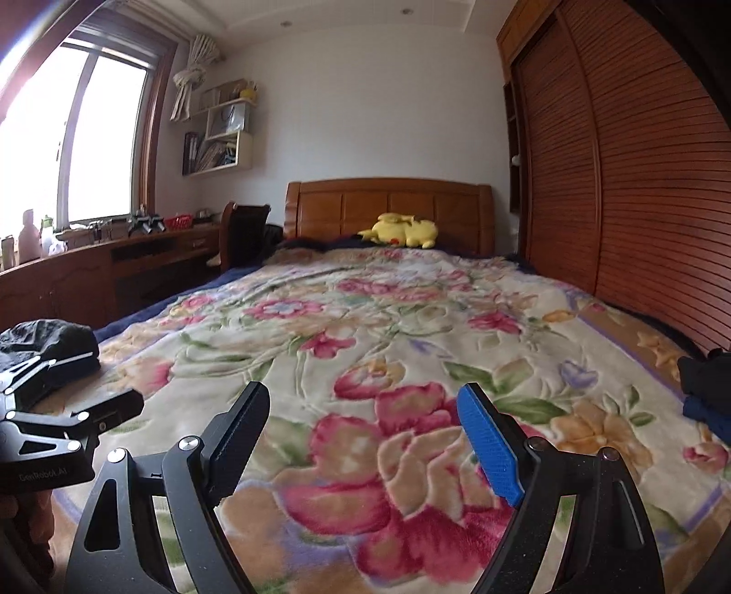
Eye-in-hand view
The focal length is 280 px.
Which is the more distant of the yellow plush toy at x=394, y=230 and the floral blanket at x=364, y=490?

The yellow plush toy.

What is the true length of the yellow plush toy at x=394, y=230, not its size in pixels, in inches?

Roughly 14.8 in.

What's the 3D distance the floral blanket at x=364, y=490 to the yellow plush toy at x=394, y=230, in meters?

Roughly 1.522 m.

